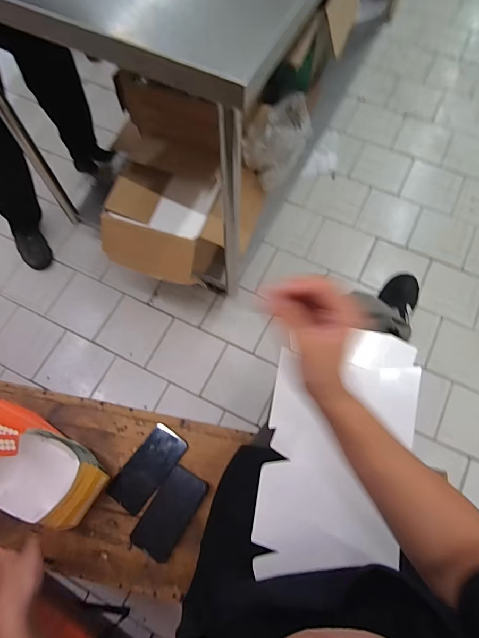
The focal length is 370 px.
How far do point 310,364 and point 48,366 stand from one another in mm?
1160

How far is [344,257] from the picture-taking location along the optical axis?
1368 mm

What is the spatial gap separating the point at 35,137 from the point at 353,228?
1.285 m

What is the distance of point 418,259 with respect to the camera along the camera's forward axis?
137.5 cm

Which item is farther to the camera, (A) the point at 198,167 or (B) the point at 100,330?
(B) the point at 100,330

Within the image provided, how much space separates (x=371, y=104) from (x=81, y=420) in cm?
172.6

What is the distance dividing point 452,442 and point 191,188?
109.5cm

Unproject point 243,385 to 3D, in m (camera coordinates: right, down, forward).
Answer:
(0.012, 0.218, 1.187)

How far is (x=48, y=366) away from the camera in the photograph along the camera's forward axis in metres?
1.217

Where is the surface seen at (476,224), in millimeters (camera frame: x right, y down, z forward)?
(873, -343, 1428)

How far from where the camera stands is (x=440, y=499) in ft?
1.052

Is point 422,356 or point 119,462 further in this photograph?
point 422,356

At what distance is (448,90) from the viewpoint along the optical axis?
173.9 centimetres

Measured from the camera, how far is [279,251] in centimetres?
136.4

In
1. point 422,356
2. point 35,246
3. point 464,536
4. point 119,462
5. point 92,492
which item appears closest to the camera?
point 464,536

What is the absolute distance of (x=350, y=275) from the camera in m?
1.341

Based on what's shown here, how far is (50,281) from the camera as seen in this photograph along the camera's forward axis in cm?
133.5

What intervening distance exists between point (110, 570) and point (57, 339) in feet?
2.803

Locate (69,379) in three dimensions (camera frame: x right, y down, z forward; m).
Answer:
(-0.566, 0.203, 1.195)

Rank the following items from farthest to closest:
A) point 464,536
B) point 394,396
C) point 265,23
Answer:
point 265,23
point 394,396
point 464,536

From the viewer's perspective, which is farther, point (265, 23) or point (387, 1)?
point (387, 1)

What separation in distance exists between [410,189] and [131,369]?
125.8cm

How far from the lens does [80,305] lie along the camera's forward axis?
4.273 feet
